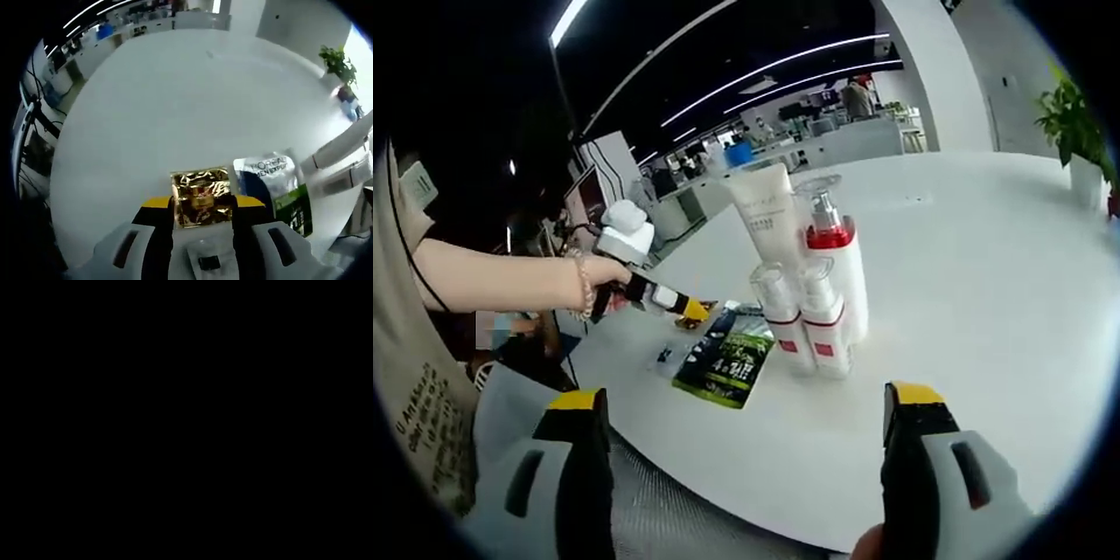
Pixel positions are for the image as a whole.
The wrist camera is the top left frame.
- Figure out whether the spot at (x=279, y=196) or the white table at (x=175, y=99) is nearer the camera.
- the spot at (x=279, y=196)
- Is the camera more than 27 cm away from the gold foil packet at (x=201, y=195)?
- no
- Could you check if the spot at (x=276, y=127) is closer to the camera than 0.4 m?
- yes
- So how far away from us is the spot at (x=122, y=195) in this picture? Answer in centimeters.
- The depth is 12.5 cm.
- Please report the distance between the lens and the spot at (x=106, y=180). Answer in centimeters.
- It's about 13.2 cm away.
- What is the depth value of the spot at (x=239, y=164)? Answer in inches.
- Somewhere near 5.8 in.
